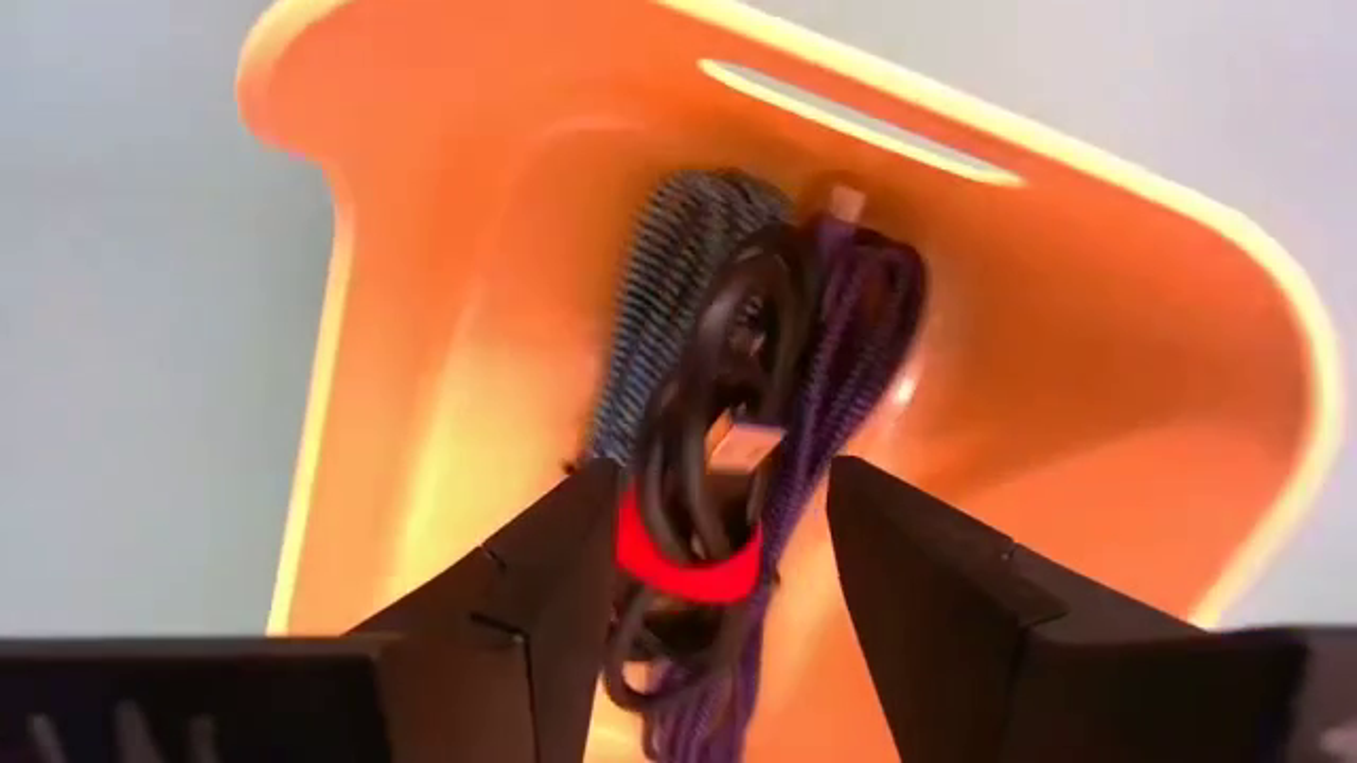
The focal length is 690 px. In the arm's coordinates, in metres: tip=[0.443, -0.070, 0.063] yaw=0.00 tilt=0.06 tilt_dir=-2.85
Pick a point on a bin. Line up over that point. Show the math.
Bin: at (1109, 410)
Going straight down, the gripper lands at: (737, 429)
Offset right in the picture ≈ 0.068 m
Offset up in the picture ≈ 0.006 m
Picture right, in the arm's axes = (cos(yaw), sin(yaw)) = (cos(0.00), sin(0.00)) = (1.000, 0.000)
Picture up, in the arm's axes = (-sin(yaw), cos(yaw)) = (0.000, 1.000)
Move = offset right * picture right + offset up * picture up = 0.068 * (1.000, 0.000) + 0.006 * (0.000, 1.000) = (0.068, 0.006) m
New position = tip + move = (0.443, -0.070) + (0.068, 0.006) = (0.511, -0.064) m
Length of the move = sqrt(0.068^2 + 0.006^2) = 0.068 m
Lined up before the move (within 0.02 m)? 0.068 >= 0.02, so no
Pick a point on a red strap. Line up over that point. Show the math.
Red strap: at (713, 583)
Going straight down, the gripper lands at: (737, 429)
Offset right in the picture ≈ -0.003 m
Offset up in the picture ≈ -0.032 m
Picture right, in the arm's axes = (cos(yaw), sin(yaw)) = (cos(0.00), sin(0.00)) = (1.000, 0.000)
Picture up, in the arm's axes = (-sin(yaw), cos(yaw)) = (0.000, 1.000)
Move = offset right * picture right + offset up * picture up = -0.003 * (1.000, 0.000) + (-0.032) * (0.000, 1.000) = (-0.003, -0.032) m
New position = tip + move = (0.443, -0.070) + (-0.003, -0.032) = (0.440, -0.102) m
Length of the move = sqrt((-0.003)^2 + (-0.032)^2) = 0.032 m
Lined up before the move (within 0.02 m)? 0.032 >= 0.02, so no
